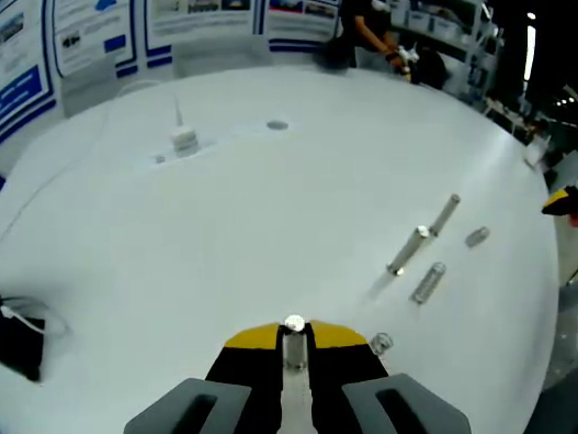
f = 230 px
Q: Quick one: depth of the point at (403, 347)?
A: about 15.4 cm
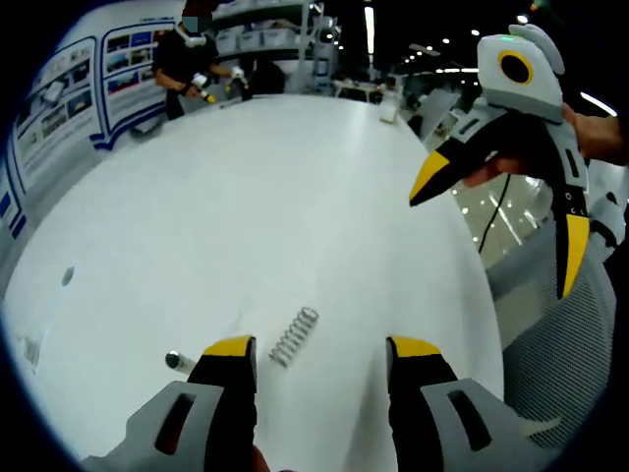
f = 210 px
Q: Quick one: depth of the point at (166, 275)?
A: about 17.8 cm
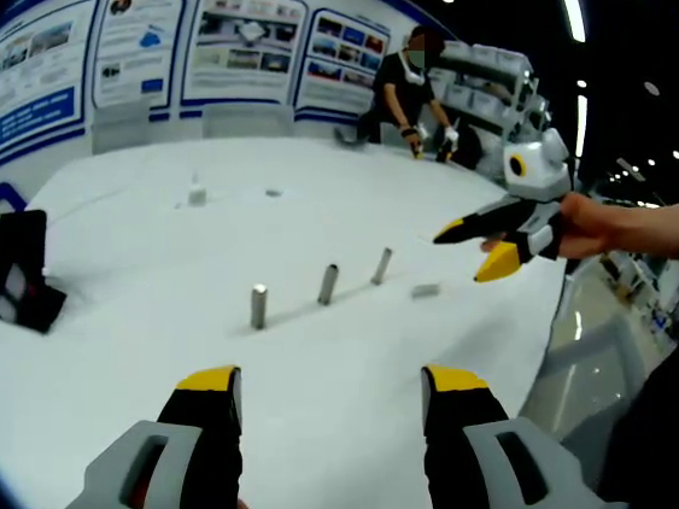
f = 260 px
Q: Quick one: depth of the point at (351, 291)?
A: about 34.8 cm
